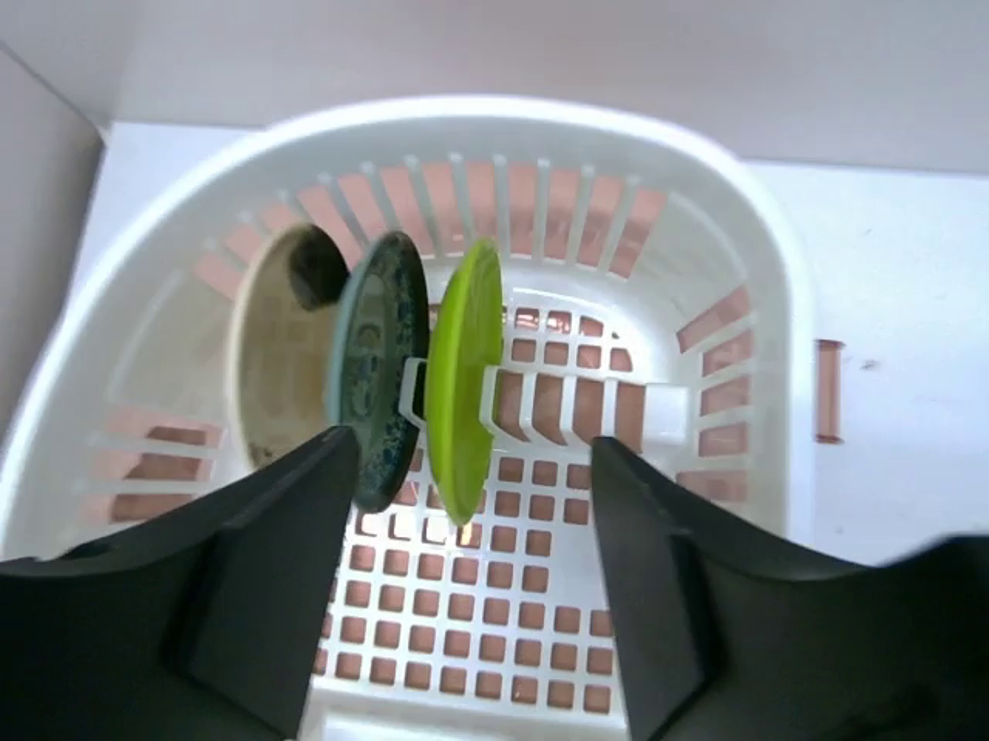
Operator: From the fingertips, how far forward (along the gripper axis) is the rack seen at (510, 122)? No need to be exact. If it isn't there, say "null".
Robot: roughly 18 cm
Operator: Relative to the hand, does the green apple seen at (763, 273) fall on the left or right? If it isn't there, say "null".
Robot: null
